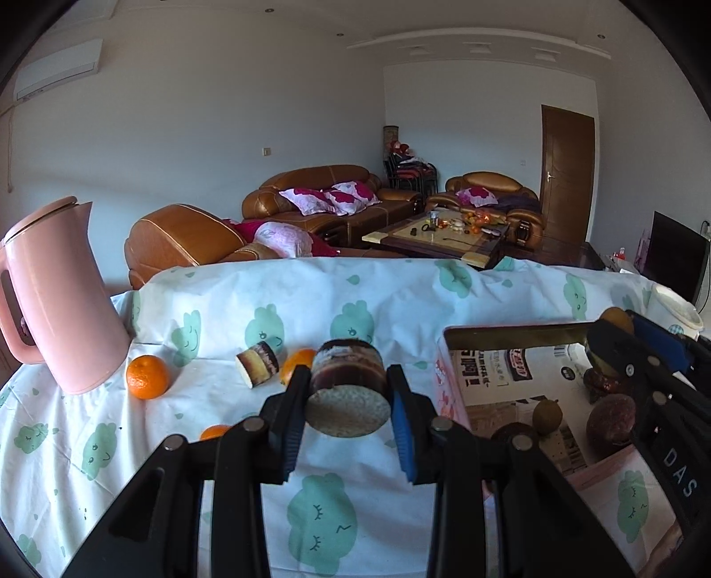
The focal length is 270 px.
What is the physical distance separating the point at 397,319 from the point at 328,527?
196 mm

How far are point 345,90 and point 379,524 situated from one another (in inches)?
165.97

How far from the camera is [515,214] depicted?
262.1 centimetres

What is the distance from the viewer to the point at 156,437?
0.547 feet

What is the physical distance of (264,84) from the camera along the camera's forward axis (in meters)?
2.042

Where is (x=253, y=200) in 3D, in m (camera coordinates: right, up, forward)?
(-0.879, 0.969, 2.310)

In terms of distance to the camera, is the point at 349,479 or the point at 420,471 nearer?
the point at 420,471

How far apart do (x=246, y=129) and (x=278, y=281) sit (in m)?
2.648

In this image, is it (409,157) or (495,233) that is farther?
(409,157)

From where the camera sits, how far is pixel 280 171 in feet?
8.597

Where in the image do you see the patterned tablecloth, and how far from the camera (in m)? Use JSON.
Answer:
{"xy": [310, 511], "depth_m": 0.130}

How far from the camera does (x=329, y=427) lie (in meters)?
0.099

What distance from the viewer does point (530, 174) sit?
303.2 centimetres

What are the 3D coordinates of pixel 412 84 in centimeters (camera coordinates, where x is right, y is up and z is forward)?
(106.4, 361.1, 329.6)

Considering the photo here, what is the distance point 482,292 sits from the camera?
25.7 cm

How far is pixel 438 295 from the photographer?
267 millimetres

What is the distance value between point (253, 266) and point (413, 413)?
264 mm

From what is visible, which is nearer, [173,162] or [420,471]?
[420,471]
